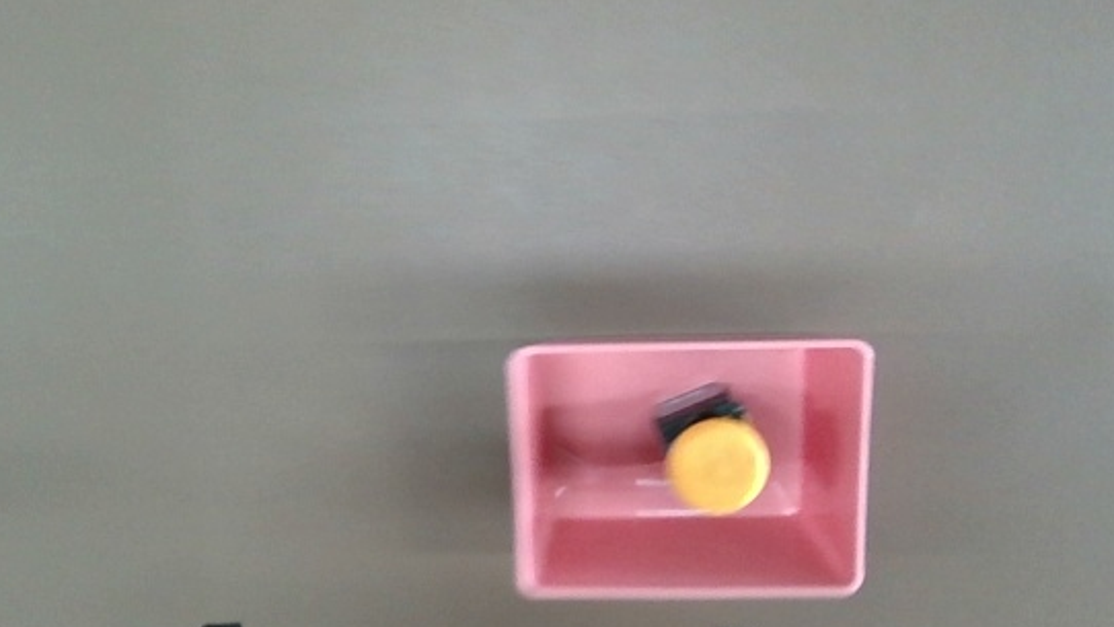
Width of the pink-red box please. Give it in centimeters. 14.6 cm.
Hey, how wide's the yellow button, in centimeters? 3.9 cm.
From the pink-red box located at (605, 531), how far is the yellow button located at (720, 461), in centimeters? 10.1 cm.
